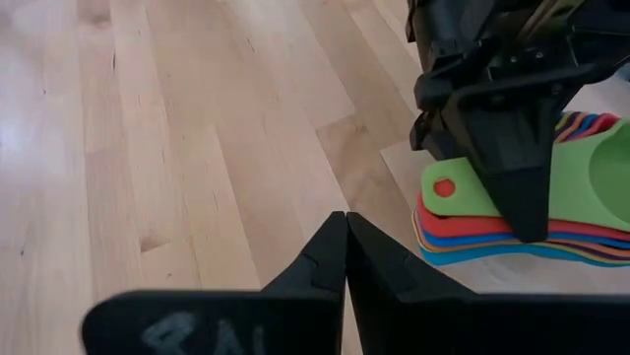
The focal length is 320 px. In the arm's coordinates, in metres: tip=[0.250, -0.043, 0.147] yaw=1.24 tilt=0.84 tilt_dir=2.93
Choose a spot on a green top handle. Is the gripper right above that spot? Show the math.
Green top handle: pixel (463, 182)
Going straight down, the gripper lands at: (354, 293)
Error right in the picture ≈ 0.056 m
Error up in the picture ≈ 0.034 m
Picture right, in the arm's axes = (cos(yaw), sin(yaw)) = (cos(1.24), sin(1.24)) = (0.325, 0.946)
Picture up, in the arm's axes = (-sin(yaw), cos(yaw)) = (-0.946, 0.325)
Move = error right × picture right + error up × picture up = 0.056 × (0.325, 0.946) + 0.034 × (-0.946, 0.325) = (-0.014, 0.064) m
New position = tip + move = (0.250, -0.043) + (-0.014, 0.064) = (0.236, 0.021) m
Distance to move = √((-0.014)² + 0.064²) = 0.066 m
Lined up (within 0.02 m)? 0.066 ≥ 0.02, so no
